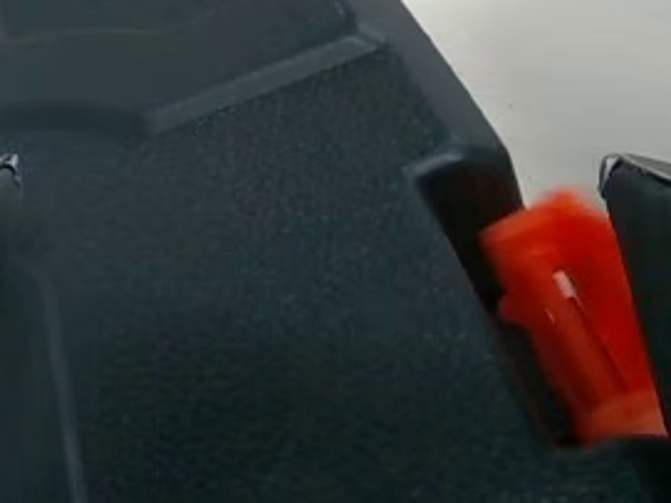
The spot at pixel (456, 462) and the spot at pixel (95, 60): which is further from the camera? The spot at pixel (95, 60)
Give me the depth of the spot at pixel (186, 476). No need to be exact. Approximately 89 mm
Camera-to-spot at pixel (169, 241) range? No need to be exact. Approximately 104 mm
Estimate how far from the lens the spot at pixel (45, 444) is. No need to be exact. Approximately 92 mm
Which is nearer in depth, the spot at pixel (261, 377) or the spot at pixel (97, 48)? The spot at pixel (261, 377)
